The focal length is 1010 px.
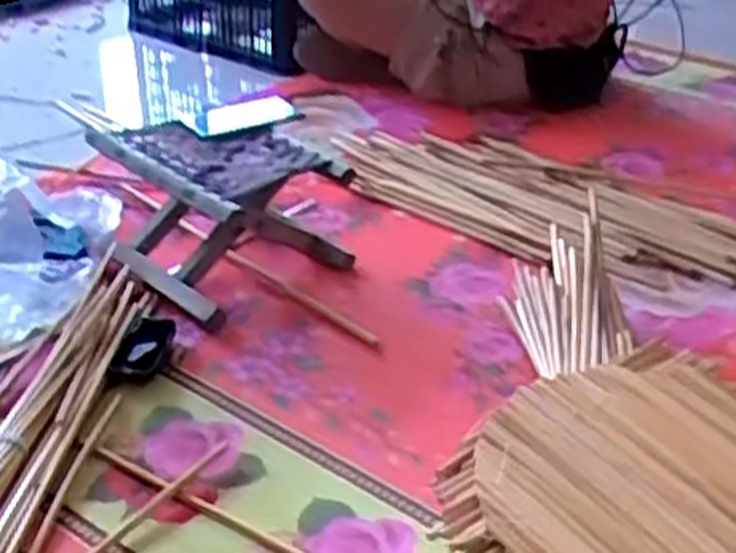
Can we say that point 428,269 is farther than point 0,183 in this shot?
Yes

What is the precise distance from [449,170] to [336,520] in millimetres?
702

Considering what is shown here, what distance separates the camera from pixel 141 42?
6.613 feet

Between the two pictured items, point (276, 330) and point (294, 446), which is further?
point (276, 330)

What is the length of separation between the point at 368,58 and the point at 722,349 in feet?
2.807

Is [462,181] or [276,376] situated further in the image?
[462,181]

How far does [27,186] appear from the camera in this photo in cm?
111.6

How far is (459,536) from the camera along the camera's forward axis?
81.9 cm

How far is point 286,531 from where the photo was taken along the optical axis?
95.4 cm

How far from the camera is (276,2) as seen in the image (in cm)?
187.5

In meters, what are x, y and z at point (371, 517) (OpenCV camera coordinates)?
(0.003, 0.232, 0.975)

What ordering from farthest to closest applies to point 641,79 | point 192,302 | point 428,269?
point 641,79 > point 428,269 > point 192,302

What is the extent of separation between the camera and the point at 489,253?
53.66 inches

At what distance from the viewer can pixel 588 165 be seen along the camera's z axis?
1.567 metres

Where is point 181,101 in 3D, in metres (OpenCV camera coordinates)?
(-0.373, -0.349, 2.025)

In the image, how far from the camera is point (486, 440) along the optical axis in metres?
0.897

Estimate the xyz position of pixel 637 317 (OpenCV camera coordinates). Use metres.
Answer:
(0.334, 0.050, 1.251)

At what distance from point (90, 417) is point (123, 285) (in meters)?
0.225

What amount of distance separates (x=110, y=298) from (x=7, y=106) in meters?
0.707

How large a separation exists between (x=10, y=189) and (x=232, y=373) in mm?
313

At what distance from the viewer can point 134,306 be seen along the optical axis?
121.8cm

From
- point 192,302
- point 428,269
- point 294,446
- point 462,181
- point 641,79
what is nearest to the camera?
point 294,446

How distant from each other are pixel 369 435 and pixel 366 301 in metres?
0.257
